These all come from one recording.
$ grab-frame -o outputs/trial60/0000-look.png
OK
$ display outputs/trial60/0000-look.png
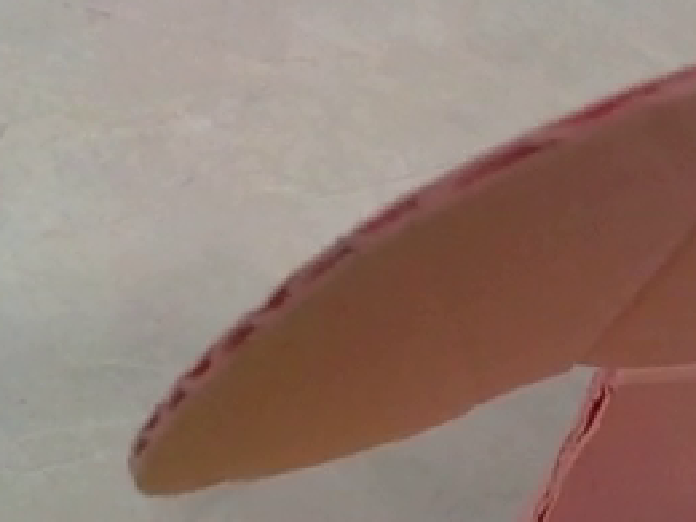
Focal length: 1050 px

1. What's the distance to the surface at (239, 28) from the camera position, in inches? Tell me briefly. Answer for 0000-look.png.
The surface at (239, 28) sits about 14.4 inches away.
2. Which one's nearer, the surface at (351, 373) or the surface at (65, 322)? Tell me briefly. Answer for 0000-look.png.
The surface at (351, 373) is closer.
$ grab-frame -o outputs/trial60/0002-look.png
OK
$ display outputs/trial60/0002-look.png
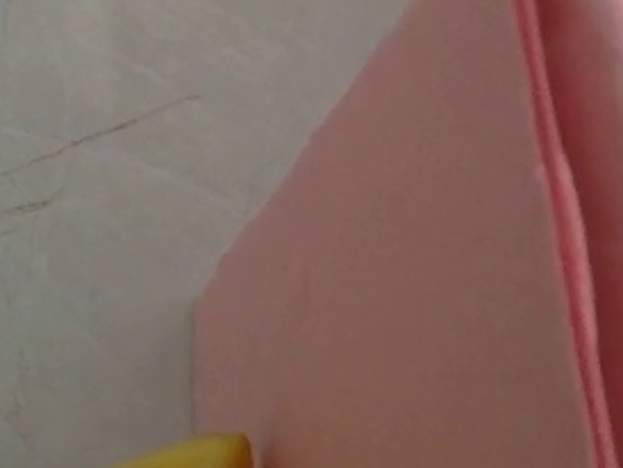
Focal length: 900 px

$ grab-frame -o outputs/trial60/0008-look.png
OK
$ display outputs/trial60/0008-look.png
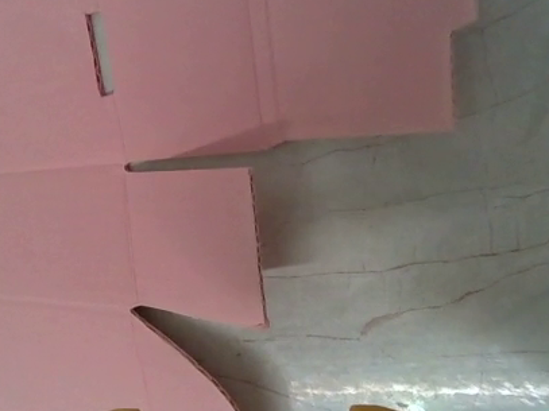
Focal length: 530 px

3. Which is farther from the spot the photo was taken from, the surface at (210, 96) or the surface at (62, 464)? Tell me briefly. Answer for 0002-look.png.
The farther one is the surface at (210, 96).
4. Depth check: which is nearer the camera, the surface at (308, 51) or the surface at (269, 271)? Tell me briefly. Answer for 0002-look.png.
Pretty sure it's the surface at (269, 271).
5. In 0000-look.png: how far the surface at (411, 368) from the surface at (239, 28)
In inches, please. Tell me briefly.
My estimate is 11.8 inches.
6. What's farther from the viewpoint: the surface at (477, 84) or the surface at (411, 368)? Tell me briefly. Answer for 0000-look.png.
the surface at (477, 84)
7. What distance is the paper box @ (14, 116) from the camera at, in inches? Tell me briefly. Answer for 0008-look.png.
6.0 inches or so.
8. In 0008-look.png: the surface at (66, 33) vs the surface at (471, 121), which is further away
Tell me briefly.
The surface at (66, 33) is farther.
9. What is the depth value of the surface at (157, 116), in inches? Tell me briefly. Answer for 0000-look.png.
That's 12.8 inches.
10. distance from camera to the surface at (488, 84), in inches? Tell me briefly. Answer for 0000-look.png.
Somewhere near 13.8 inches.
